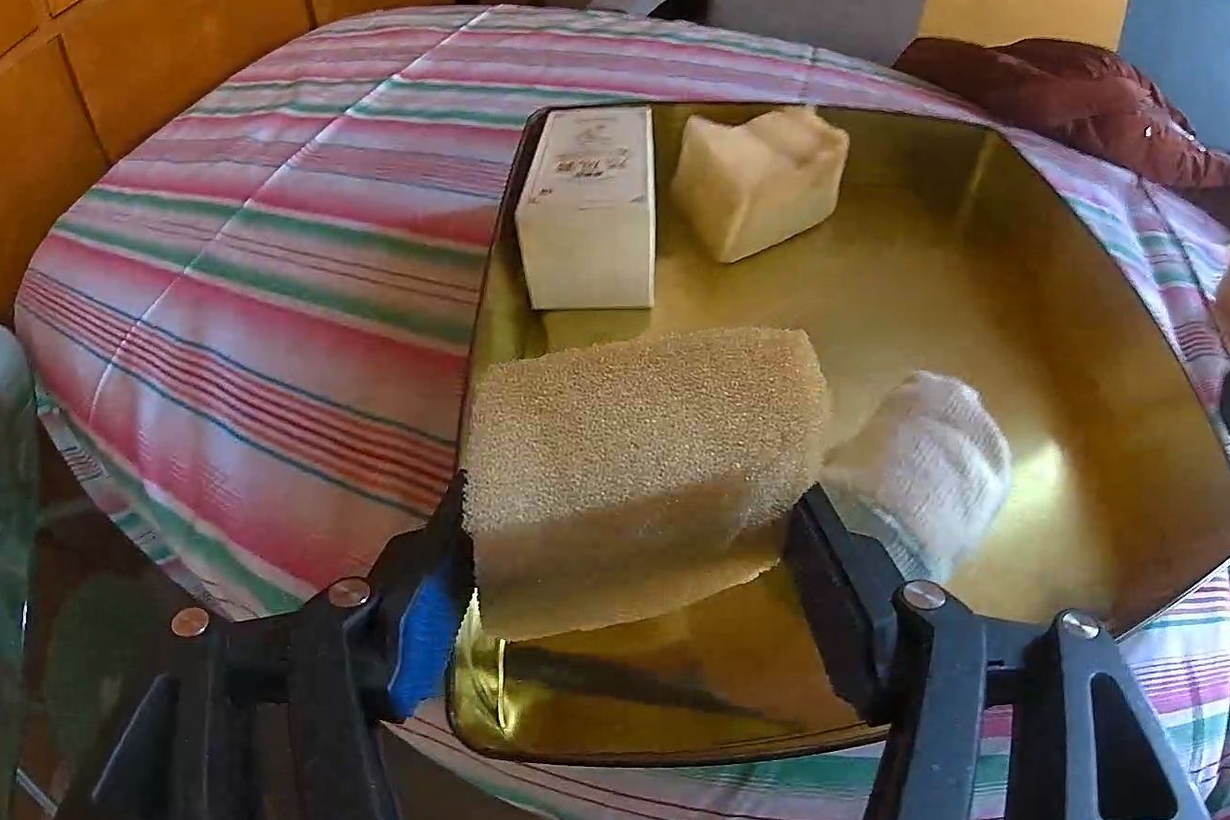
What does the white box seen at (585,216) measure across in inches? Tell me briefly. -> Around 2.0 inches, I'd say.
Tell me which of the white box seen at (585,216) and the gold tray sits nearer to the lens. Tell me briefly. -> That's the white box.
Judging from the image, how far is the gold tray seen at (952,262) from the white box seen at (585,216) in inches? Tell me briefly. -> The distance is about 7.7 inches.
